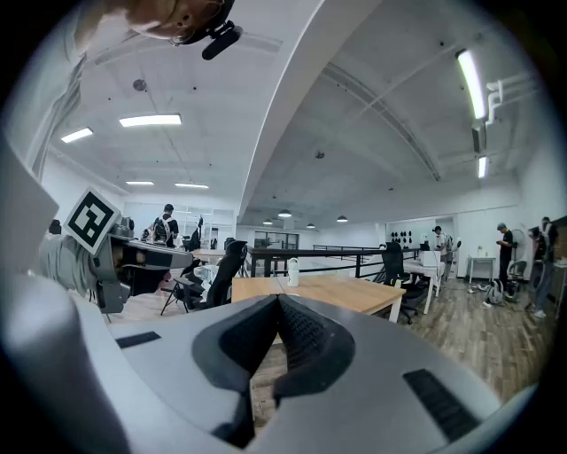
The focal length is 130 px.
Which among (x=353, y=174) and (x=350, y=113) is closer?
(x=350, y=113)

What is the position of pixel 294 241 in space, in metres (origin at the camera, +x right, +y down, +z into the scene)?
(0.637, 0.639, 6.086)

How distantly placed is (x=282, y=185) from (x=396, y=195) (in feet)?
15.516

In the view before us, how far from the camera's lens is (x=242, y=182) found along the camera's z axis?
5.227 meters

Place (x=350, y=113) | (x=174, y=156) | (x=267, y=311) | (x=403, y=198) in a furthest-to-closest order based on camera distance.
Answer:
(x=403, y=198)
(x=174, y=156)
(x=350, y=113)
(x=267, y=311)

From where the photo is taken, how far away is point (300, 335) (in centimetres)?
7.3

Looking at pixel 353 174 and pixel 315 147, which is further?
pixel 353 174

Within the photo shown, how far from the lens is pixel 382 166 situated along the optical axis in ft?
10.732

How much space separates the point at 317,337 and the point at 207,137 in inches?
162.44

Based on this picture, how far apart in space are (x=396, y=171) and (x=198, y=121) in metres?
5.761

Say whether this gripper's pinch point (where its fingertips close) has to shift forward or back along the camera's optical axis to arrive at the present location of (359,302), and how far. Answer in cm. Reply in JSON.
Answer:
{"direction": "forward", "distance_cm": 54.4}

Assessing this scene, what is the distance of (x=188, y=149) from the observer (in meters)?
3.115

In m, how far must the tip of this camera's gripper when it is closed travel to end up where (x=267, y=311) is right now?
0.019

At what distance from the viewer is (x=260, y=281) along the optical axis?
105.5 cm

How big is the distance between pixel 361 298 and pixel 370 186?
5161mm

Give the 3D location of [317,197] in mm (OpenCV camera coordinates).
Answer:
(1617, -1337, 5658)

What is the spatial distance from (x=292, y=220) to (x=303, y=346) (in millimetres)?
6047

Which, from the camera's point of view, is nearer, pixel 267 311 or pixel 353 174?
pixel 267 311

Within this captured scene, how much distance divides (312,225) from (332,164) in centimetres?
297.9

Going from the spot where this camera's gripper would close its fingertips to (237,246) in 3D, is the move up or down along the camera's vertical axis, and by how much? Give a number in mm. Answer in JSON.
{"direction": "down", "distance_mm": 135}

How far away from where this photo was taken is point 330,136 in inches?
101.30

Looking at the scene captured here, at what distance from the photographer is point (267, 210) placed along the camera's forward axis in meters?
6.007

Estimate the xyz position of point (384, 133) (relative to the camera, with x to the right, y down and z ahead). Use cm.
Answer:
(228.0, -208.3, 214.3)

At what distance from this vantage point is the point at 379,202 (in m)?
5.101

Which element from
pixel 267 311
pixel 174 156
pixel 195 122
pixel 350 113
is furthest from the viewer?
pixel 174 156

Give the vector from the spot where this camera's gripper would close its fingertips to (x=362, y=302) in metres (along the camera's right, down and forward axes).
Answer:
(0.485, 0.385, 0.541)

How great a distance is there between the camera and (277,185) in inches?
195.30
